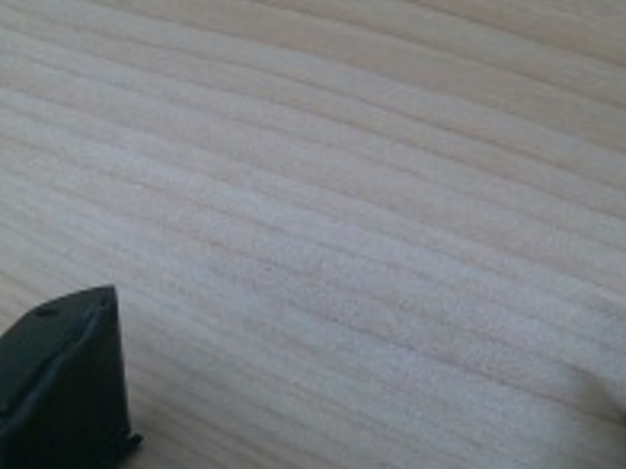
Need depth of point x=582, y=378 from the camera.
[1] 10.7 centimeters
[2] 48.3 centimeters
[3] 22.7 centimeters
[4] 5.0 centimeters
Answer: [1]
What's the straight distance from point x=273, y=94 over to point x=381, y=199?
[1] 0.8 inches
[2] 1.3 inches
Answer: [2]
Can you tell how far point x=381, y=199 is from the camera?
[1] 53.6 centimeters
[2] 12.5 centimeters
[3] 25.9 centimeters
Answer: [2]
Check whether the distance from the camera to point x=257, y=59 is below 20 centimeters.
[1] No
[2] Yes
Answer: [2]
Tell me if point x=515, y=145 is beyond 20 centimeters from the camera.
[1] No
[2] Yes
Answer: [1]
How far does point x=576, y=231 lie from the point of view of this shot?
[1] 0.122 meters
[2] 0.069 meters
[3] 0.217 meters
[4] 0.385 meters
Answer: [1]
